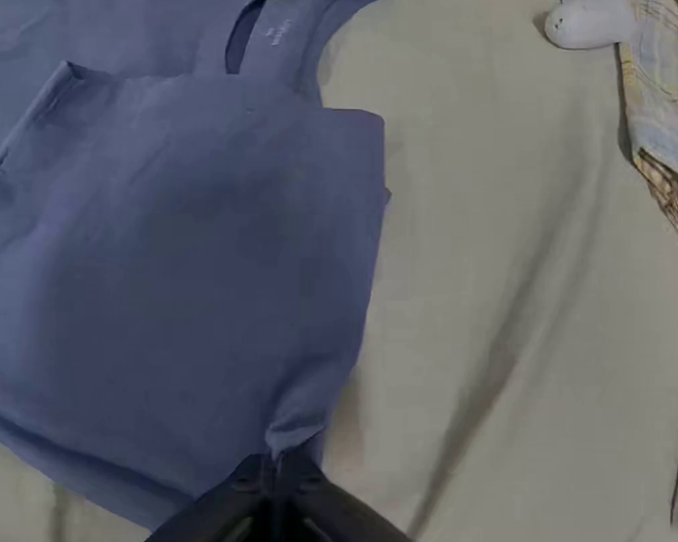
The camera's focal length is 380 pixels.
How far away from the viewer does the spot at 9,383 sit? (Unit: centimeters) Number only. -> 11.1
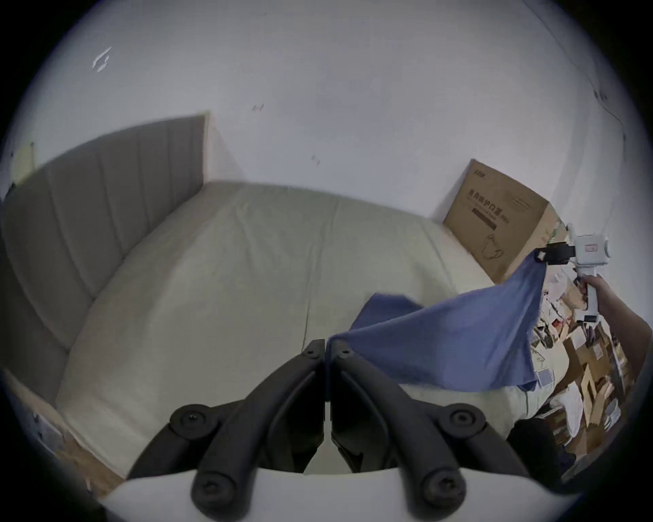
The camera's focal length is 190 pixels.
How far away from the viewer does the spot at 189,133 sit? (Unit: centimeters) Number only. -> 55.7
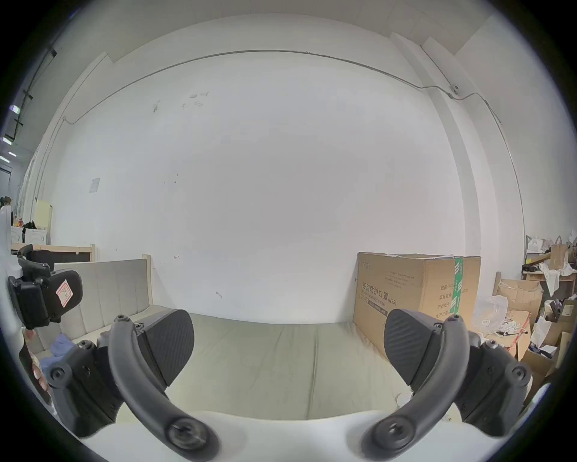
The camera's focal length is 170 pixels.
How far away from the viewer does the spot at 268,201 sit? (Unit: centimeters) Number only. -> 109.0
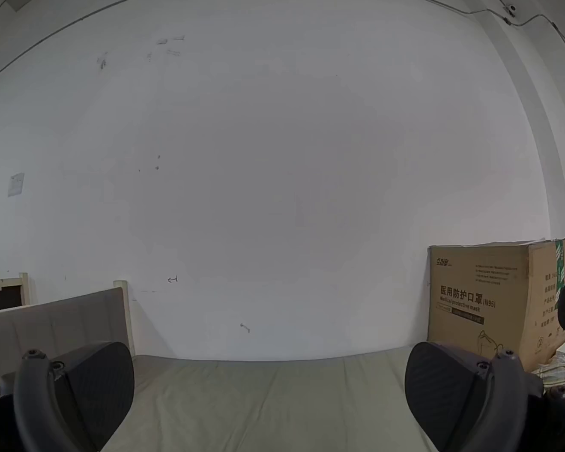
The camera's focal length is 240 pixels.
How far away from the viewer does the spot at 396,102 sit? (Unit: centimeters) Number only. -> 116.1
